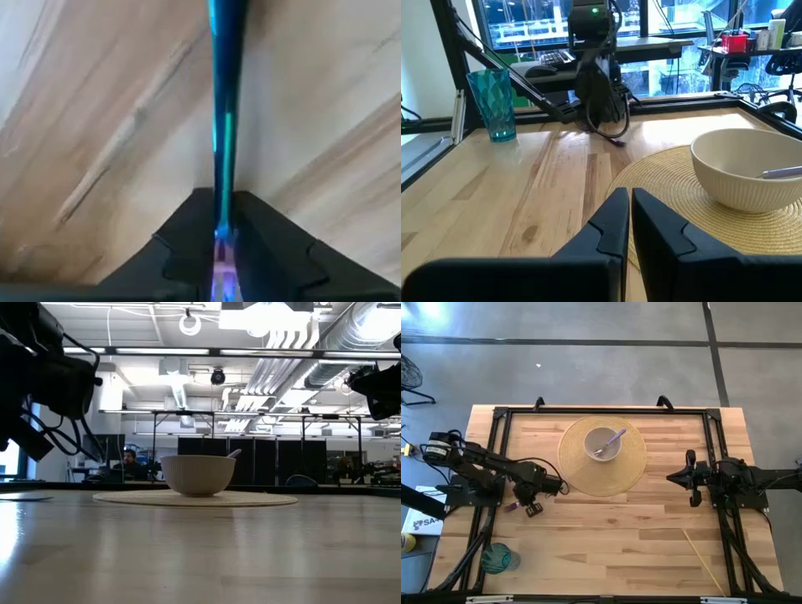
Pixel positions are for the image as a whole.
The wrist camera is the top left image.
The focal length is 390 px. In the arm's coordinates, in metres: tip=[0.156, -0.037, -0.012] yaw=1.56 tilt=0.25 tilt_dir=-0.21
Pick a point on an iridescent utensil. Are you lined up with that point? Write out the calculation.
Iridescent utensil: pixel (226, 65)
Where the gripper would land: (230, 193)
Offset right in the image ≈ -0.003 m
Offset up in the image ≈ 0.044 m
Image right, in the arm's axes = (cos(yaw), sin(yaw)) = (cos(1.56), sin(1.56)) = (0.011, 1.000)
Image up, in the arm's axes = (-sin(yaw), cos(yaw)) = (-1.000, 0.011)
Move = offset right · image right + offset up · image up = -0.003 · (0.011, 1.000) + 0.044 · (-1.000, 0.011) = (-0.044, -0.003) m
Goal = tip + move = (0.156, -0.037) + (-0.044, -0.003) = (0.112, -0.040) m
Length of the move = √((-0.044)² + (-0.003)²) = 0.044 m
Lined up (within 0.02 m)? 0.044 ≥ 0.02, so no
